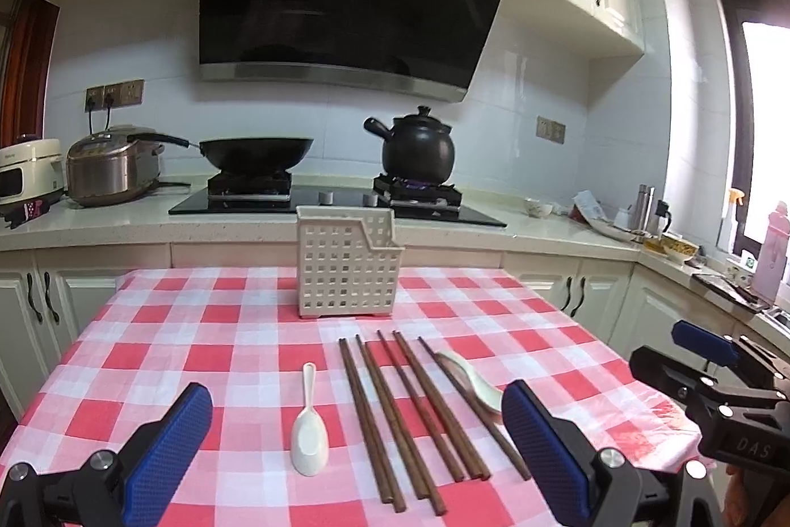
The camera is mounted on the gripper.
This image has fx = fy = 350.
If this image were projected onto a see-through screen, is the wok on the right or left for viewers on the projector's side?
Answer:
left
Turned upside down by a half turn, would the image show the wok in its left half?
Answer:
no
